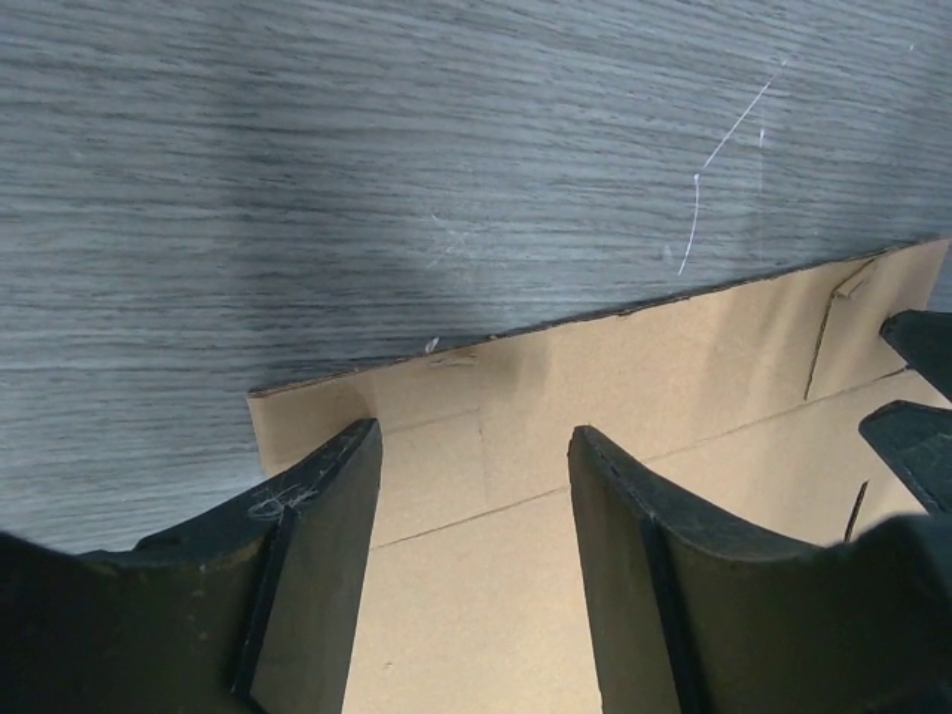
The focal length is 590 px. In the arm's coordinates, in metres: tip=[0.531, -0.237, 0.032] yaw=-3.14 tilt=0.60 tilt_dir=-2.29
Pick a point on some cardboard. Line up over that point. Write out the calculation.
Cardboard: at (741, 387)
Going straight down, the gripper lands at: (448, 401)
Error right in the picture ≈ 0.111 m
Error up in the picture ≈ -0.017 m, ignoring height (the point only appears above the landing spot because of the viewpoint)
Picture right, in the arm's axes = (cos(yaw), sin(yaw)) = (cos(-3.14), sin(-3.14)) = (-1.000, -0.002)
Picture up, in the arm's axes = (-sin(yaw), cos(yaw)) = (0.002, -1.000)
Move = error right × picture right + error up × picture up = 0.111 × (-1.000, -0.002) + (-0.017) × (0.002, -1.000) = (-0.111, 0.017) m
Target = tip + move = (0.531, -0.237) + (-0.111, 0.017) = (0.420, -0.220) m
Distance to move = √((-0.111)² + 0.017²) = 0.112 m
Lined up to begin with (within 0.02 m)? 0.112 ≥ 0.02, so no
